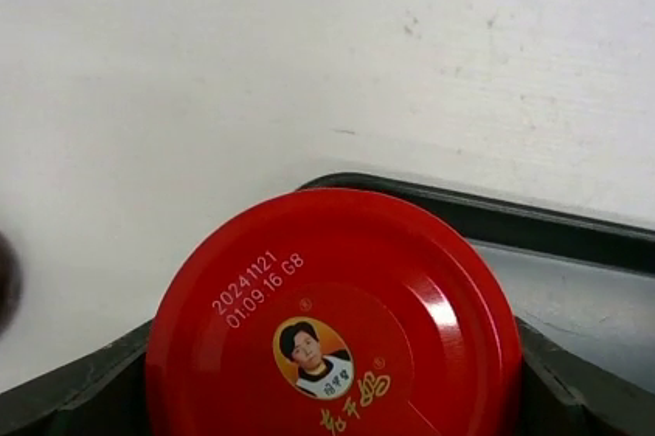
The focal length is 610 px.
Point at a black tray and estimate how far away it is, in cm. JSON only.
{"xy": [649, 250], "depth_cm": 28.4}
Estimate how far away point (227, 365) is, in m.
0.105
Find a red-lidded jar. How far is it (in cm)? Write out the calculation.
Position in the image: (331, 366)
Edges: (148, 380), (519, 380)
Size in pixels = 519 − 148 = 371 px
Actual size ≈ 5.8 cm
Distance from the camera = focal length × actual size / size in pixels = 610 × 5.8 / 371 = 9.5 cm
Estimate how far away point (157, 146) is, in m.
0.294
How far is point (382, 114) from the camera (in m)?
0.305
